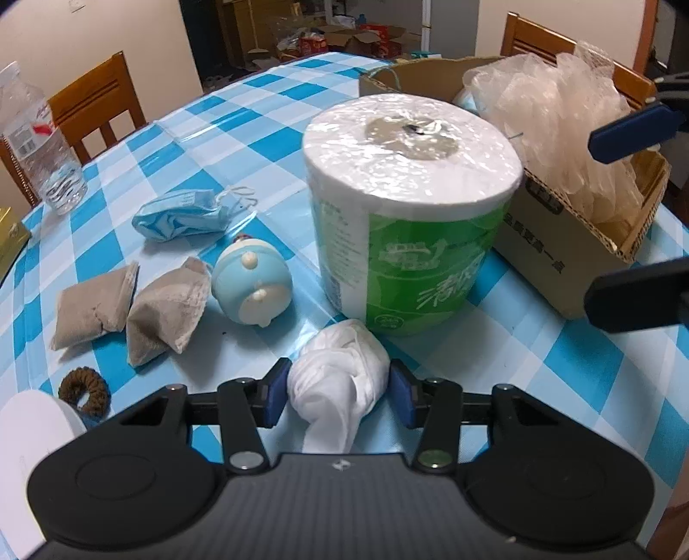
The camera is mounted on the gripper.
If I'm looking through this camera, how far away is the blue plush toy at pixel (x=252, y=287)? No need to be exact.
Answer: 16 centimetres
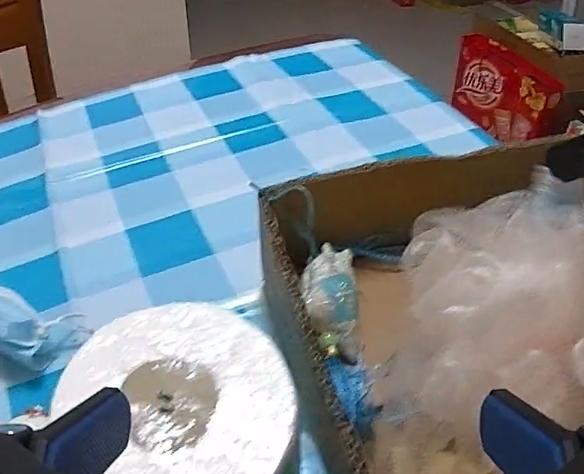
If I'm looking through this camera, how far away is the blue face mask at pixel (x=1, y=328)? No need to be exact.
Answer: 30 centimetres
